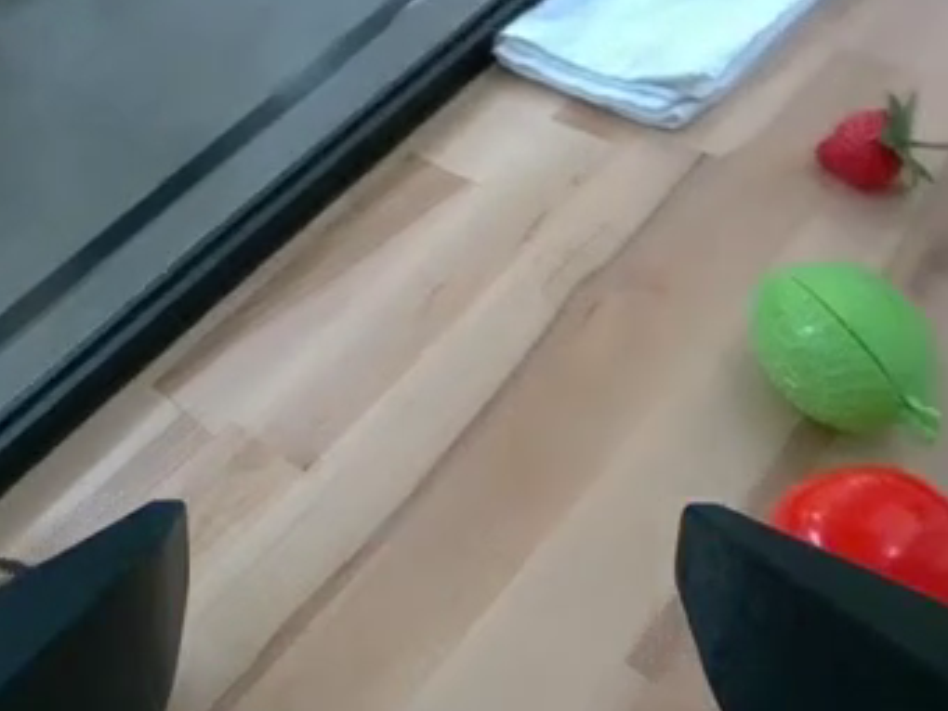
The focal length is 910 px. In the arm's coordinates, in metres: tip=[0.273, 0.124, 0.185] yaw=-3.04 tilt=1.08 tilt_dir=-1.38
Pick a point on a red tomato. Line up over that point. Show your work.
Red tomato: at (876, 536)
Going straight down, the gripper lands: below the picture
Error right in the picture: about 0.112 m
Error up in the picture: about 0.074 m
Picture right, in the arm's axes = (cos(yaw), sin(yaw)) = (cos(-3.04), sin(-3.04)) = (-0.995, -0.101)
Picture up, in the arm's axes = (-sin(yaw), cos(yaw)) = (0.101, -0.995)
Move = error right * picture right + error up * picture up = 0.112 * (-0.995, -0.101) + 0.074 * (0.101, -0.995) = (-0.104, -0.085) m
Goal = tip + move = (0.273, 0.124) + (-0.104, -0.085) = (0.169, 0.039) m
Length of the move = sqrt((-0.104)^2 + (-0.085)^2) = 0.134 m
Lined up before moving (within 0.02 m)? 0.134 >= 0.02, so no
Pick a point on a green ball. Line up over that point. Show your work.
Green ball: at (846, 349)
Going straight down, the gripper lands: below the picture
Error right in the picture: about 0.123 m
Error up in the picture: about 0.136 m
Picture right, in the arm's axes = (cos(yaw), sin(yaw)) = (cos(-3.04), sin(-3.04)) = (-0.995, -0.101)
Picture up, in the arm's axes = (-sin(yaw), cos(yaw)) = (0.101, -0.995)
Move = error right * picture right + error up * picture up = 0.123 * (-0.995, -0.101) + 0.136 * (0.101, -0.995) = (-0.109, -0.148) m
Goal = tip + move = (0.273, 0.124) + (-0.109, -0.148) = (0.164, -0.024) m
Length of the move = sqrt((-0.109)^2 + (-0.148)^2) = 0.184 m
Lined up before moving (within 0.02 m)? 0.184 >= 0.02, so no
